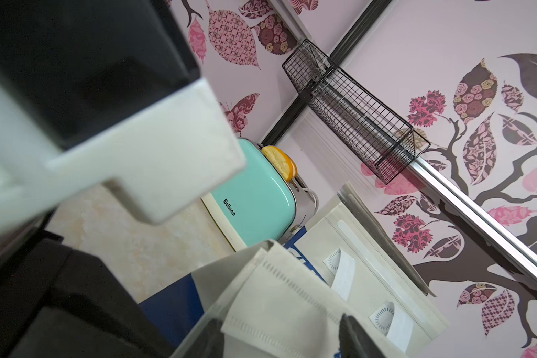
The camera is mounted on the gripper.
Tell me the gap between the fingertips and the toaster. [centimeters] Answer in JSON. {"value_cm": 42.2}
